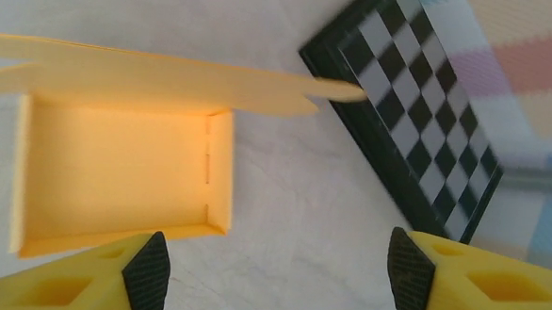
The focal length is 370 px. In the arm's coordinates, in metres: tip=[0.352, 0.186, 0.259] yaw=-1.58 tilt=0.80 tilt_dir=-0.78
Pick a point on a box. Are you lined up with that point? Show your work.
Box: pixel (118, 169)
Where the gripper would land, going straight down: (95, 179)
Gap right in the image ≈ 0.017 m
Gap up in the image ≈ 0.007 m
Image right, in the arm's axes = (cos(yaw), sin(yaw)) = (cos(-1.58), sin(-1.58)) = (-0.009, -1.000)
Image up, in the arm's axes = (-sin(yaw), cos(yaw)) = (1.000, -0.009)
Move = gap right × image right + gap up × image up = 0.017 × (-0.009, -1.000) + 0.007 × (1.000, -0.009) = (0.007, -0.017) m
Target = tip + move = (0.352, 0.186) + (0.007, -0.017) = (0.359, 0.169) m
Length of the move = √(0.007² + (-0.017)²) = 0.018 m
Lined up (within 0.02 m)? 0.018 < 0.02, so yes
